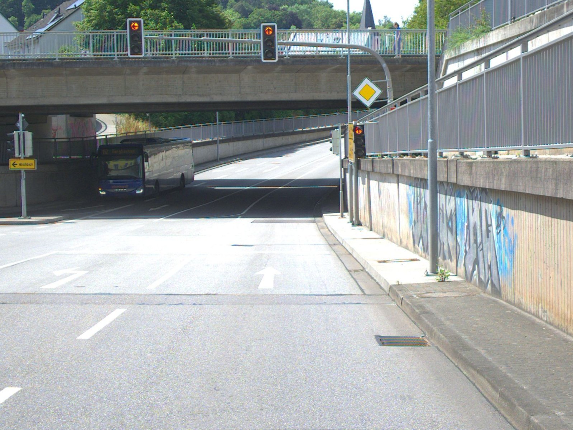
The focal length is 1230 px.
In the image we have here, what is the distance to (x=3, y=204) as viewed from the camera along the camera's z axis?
56.4 metres

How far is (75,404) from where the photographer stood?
8.66 m

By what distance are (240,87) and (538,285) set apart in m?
42.2

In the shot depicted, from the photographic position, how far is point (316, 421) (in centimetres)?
810

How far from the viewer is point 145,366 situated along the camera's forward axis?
1057 centimetres

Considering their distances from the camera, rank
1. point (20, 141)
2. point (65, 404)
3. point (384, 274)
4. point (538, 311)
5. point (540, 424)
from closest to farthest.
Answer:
1. point (540, 424)
2. point (65, 404)
3. point (538, 311)
4. point (384, 274)
5. point (20, 141)

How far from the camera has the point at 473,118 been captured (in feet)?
58.1

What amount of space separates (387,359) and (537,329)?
1774mm

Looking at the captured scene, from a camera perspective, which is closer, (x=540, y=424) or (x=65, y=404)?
(x=540, y=424)

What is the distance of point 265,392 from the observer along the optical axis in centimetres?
917

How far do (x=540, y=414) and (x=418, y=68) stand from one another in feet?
156

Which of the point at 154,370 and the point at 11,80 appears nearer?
the point at 154,370

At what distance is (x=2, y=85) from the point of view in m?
52.6

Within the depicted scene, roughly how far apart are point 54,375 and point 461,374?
11.0ft

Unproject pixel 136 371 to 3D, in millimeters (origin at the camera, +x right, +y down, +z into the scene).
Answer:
(-1250, 1294, 10285)

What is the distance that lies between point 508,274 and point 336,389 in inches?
219

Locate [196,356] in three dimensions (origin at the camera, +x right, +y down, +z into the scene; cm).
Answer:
(-81, 128, 1117)

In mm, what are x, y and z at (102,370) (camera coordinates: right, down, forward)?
(-1569, 1313, 10478)

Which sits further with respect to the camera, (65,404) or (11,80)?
(11,80)

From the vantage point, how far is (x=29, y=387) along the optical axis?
9.47m

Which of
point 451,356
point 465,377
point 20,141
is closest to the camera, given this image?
point 465,377

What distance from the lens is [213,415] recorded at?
8.20m

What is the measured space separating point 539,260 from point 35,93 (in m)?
42.7
